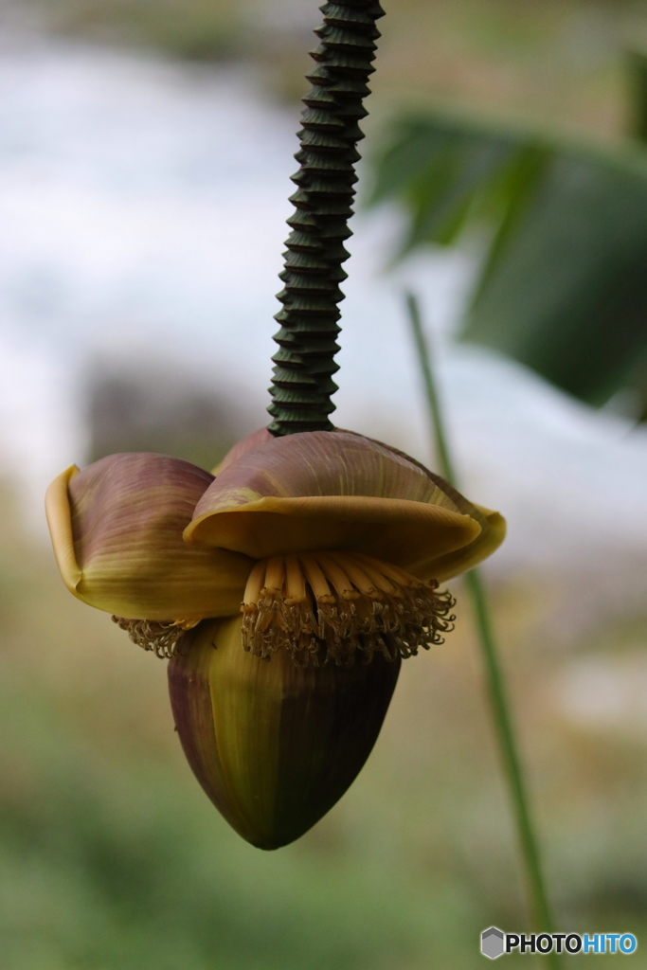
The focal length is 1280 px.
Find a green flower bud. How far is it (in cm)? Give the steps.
Location: (274, 729)
Edge pixels: (169, 675), (357, 772)
Size in the image = √((357 - 169)² + (772 - 675)²) = 212 px
True size ≈ 10.7 cm
Distance from the camera = focal length · true size / size in the image = 1280 · 10.7 / 212 = 64.6 cm
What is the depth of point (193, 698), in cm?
65.3
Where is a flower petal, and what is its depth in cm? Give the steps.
Location: (338, 504)
Edge pixels: (205, 493), (487, 519)
Size in the image = √((487 - 205)² + (519 - 493)²) = 283 px
True size ≈ 13.7 cm
Distance from the camera = focal length · true size / size in the image = 1280 · 13.7 / 283 = 62.0 cm
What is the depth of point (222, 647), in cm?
64.8
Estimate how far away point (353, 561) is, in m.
0.655
